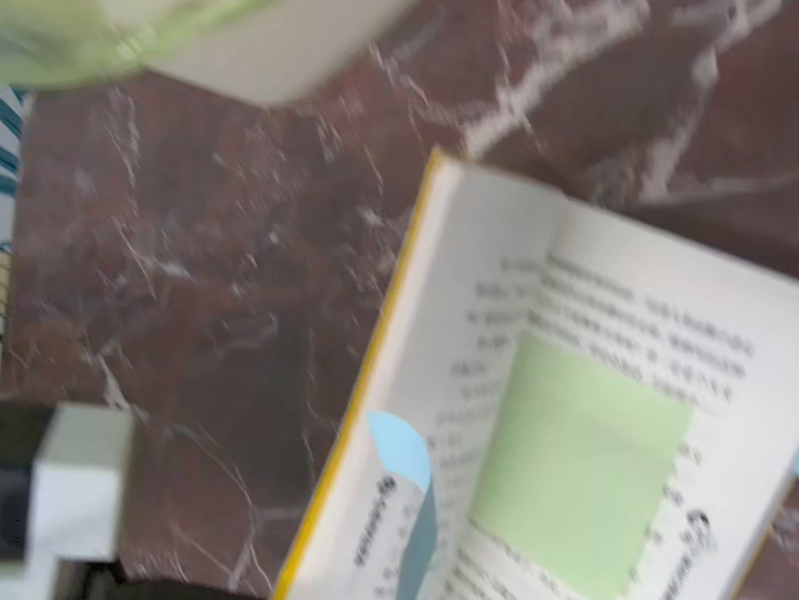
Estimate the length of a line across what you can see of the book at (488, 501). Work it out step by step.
True size: about 14.5 cm
Opposite edges: (335, 444), (734, 593)
Apparent size = sqrt((734 - 335)^2 + (593 - 444)^2) = 426 px
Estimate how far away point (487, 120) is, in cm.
30.8
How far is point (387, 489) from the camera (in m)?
0.211
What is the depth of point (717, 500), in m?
0.225
